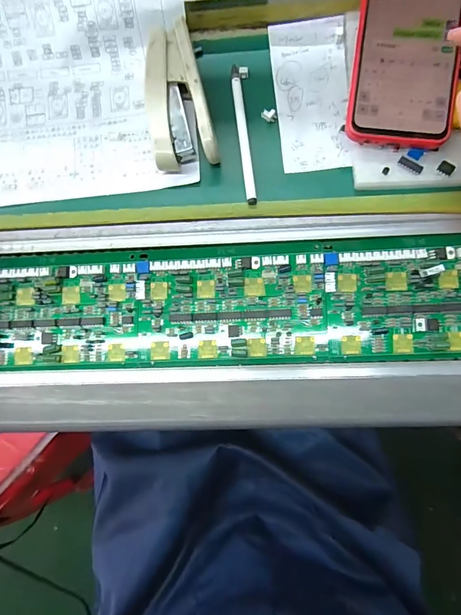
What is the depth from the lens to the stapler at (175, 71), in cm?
30.7
